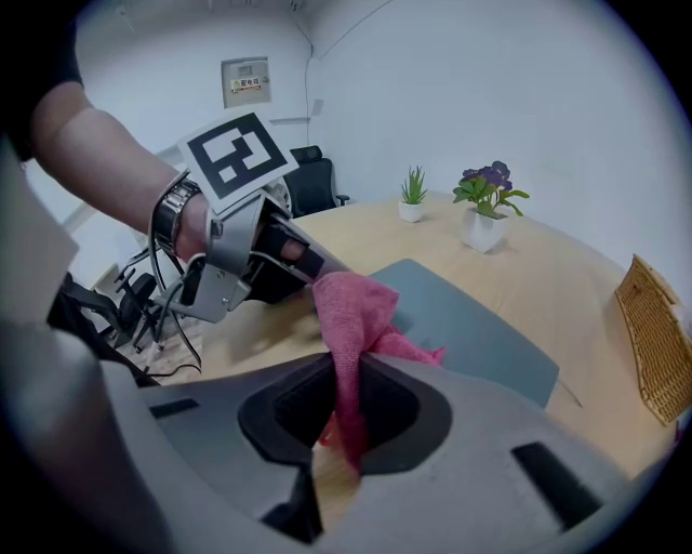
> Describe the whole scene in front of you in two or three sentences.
A pink cloth is held between gripper jaws above a light wooden table, with a flat grey panel lying behind it. Two potted plants and a woven basket are also on the table. On the left, a person's arm wearing a metal watch is beside another gripper device with a black-and-white marker, and there are black office chairs in the background.
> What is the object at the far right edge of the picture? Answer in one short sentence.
It is a brown woven wicker basket.
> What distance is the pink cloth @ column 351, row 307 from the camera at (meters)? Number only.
0.110
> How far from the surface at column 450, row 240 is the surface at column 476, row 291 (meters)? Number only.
0.155
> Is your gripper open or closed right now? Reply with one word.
Closed
